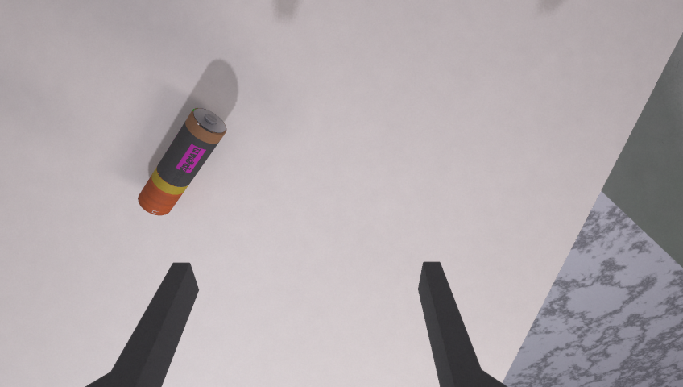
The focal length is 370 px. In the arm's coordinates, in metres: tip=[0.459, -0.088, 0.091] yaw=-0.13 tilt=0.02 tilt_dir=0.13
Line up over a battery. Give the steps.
Battery: at (182, 161)
Spot straight below the gripper: (313, 186)
Error right in the image ~ -0.049 m
Error up in the image ~ 0.022 m
Image right, in the arm's axes = (cos(yaw), sin(yaw)) = (cos(-0.13), sin(-0.13)) = (0.992, -0.130)
Image up, in the arm's axes = (-sin(yaw), cos(yaw)) = (0.130, 0.992)
Move = error right * image right + error up * image up = -0.049 * (0.992, -0.130) + 0.022 * (0.130, 0.992) = (-0.046, 0.028) m
Goal = tip + move = (0.459, -0.088) + (-0.046, 0.028) = (0.413, -0.060) m
Distance to move = sqrt((-0.046)**2 + 0.028**2) = 0.054 m
Lined up before moving (within 0.02 m)? 0.054 >= 0.02, so no
